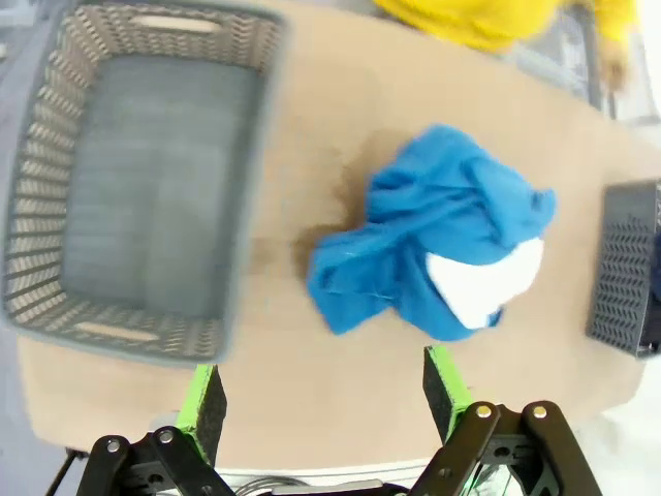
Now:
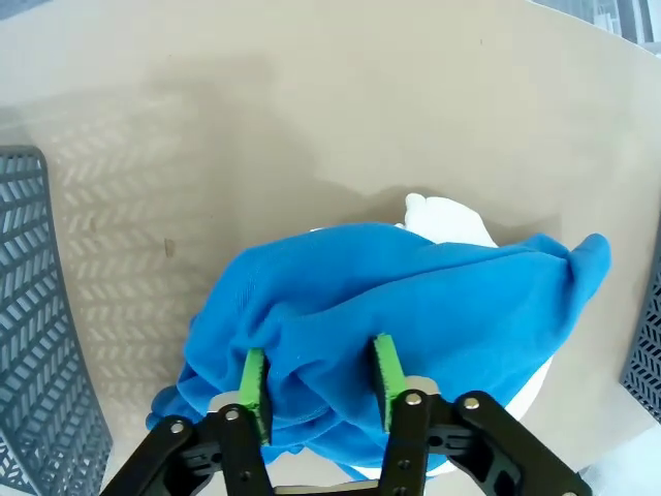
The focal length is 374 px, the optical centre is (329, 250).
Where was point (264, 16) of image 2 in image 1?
[397, 50]
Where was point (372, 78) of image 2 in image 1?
[443, 92]
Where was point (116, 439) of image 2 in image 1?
[230, 303]
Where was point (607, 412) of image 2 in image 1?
[581, 364]
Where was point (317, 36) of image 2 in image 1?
[420, 66]
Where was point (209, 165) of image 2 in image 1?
[362, 113]
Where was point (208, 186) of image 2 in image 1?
[360, 123]
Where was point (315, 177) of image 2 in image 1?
[414, 133]
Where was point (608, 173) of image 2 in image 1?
[563, 170]
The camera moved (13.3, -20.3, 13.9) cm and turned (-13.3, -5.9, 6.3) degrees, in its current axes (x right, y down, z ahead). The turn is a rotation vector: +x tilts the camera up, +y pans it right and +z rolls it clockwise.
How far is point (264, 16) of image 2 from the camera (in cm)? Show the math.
Same point in image 1: (397, 50)
Lens distortion: too large to triangulate
Depth: about 20.2 cm
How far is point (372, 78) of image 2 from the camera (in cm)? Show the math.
Same point in image 1: (443, 92)
Lens distortion: too large to triangulate
Depth: about 22.4 cm
